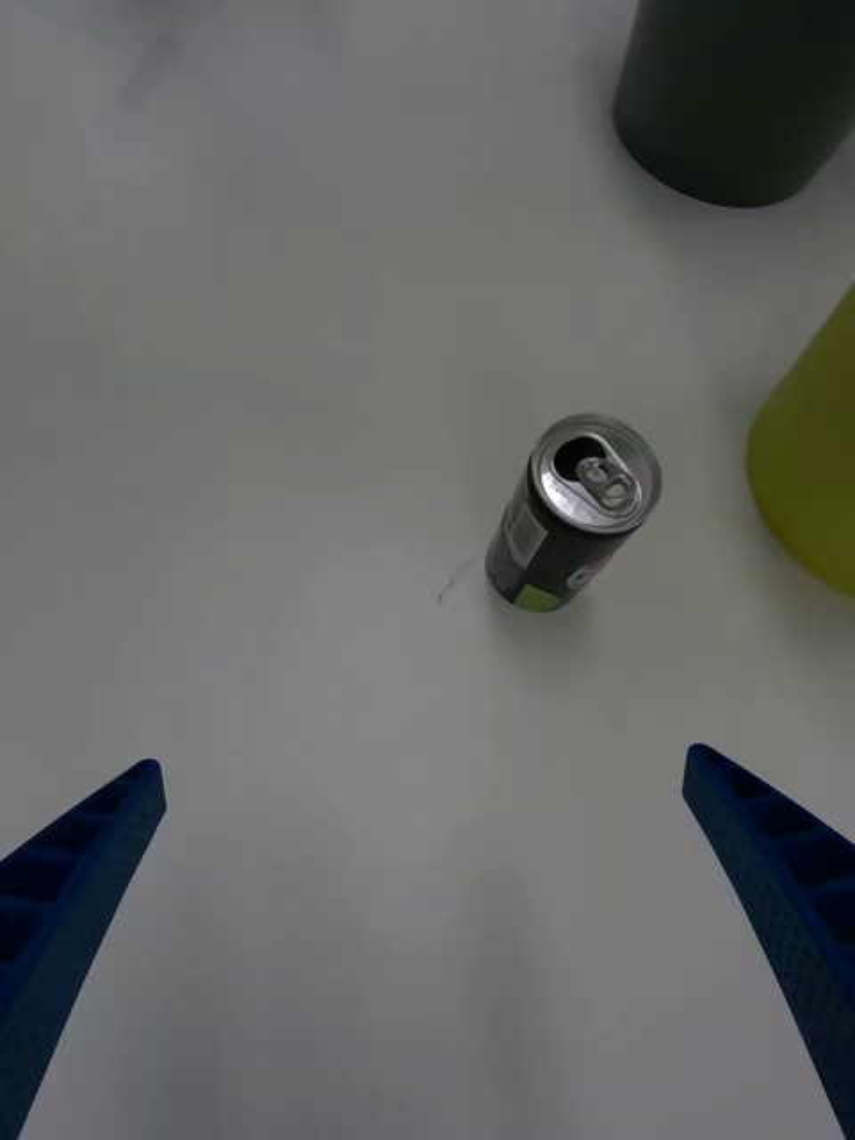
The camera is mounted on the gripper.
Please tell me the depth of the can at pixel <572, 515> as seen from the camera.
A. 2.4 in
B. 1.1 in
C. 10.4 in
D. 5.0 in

C. 10.4 in

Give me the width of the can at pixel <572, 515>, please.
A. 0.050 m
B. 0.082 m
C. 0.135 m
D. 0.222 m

A. 0.050 m

